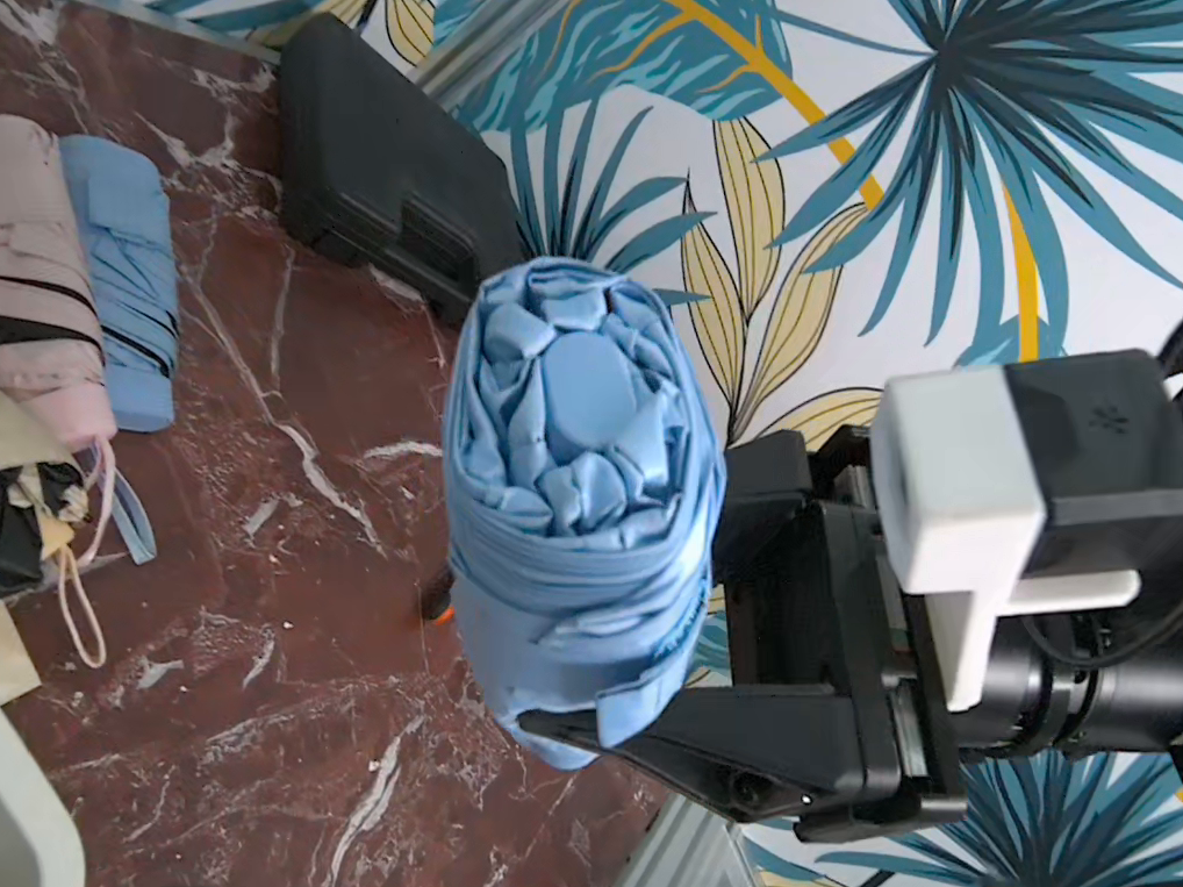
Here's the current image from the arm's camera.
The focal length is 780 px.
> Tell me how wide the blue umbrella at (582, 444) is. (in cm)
About 4.7 cm, judging by the image.
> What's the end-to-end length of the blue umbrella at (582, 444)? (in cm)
Roughly 8.0 cm at its longest.
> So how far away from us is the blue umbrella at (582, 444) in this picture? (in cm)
About 13.0 cm.
